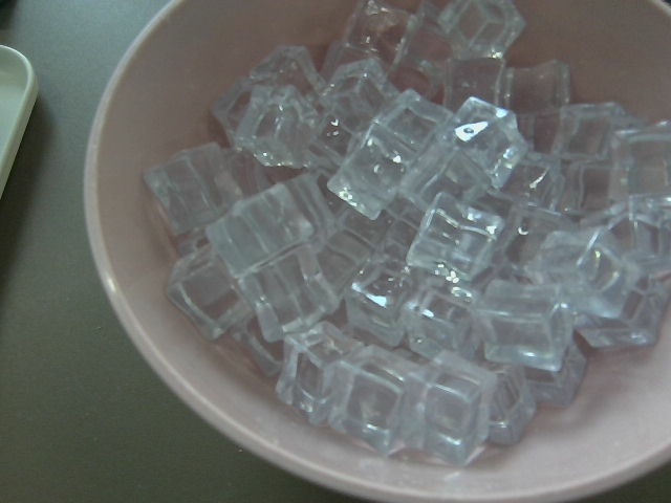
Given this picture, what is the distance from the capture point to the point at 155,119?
0.169 metres

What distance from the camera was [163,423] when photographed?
7.99 inches

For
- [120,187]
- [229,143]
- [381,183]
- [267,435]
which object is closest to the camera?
[267,435]

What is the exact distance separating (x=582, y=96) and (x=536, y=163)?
0.125ft

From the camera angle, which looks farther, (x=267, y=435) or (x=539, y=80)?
(x=539, y=80)

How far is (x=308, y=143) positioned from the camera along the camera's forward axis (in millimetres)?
187

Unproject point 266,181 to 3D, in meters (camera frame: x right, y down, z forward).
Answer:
(-0.027, -0.028, 0.188)

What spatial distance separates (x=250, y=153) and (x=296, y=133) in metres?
0.019

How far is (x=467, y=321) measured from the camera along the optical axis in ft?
0.535

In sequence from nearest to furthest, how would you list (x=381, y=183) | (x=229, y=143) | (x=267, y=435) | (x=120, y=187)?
(x=267, y=435) < (x=120, y=187) < (x=381, y=183) < (x=229, y=143)

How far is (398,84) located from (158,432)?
175 millimetres

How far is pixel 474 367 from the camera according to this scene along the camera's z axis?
15.4cm

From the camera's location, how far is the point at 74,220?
0.243m

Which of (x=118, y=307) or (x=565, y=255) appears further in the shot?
(x=565, y=255)

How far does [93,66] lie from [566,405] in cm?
29.8

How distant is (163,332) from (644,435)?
0.126 metres

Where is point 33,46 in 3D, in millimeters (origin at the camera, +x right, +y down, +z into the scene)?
(-183, -125, 292)

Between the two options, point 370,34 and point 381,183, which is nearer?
point 381,183

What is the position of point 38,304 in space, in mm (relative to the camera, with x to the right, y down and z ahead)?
(-137, 23, 224)

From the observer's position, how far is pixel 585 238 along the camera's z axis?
0.514ft

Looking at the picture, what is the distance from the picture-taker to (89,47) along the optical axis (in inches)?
11.49

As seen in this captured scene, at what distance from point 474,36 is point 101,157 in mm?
146

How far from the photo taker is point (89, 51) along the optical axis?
29.1 centimetres
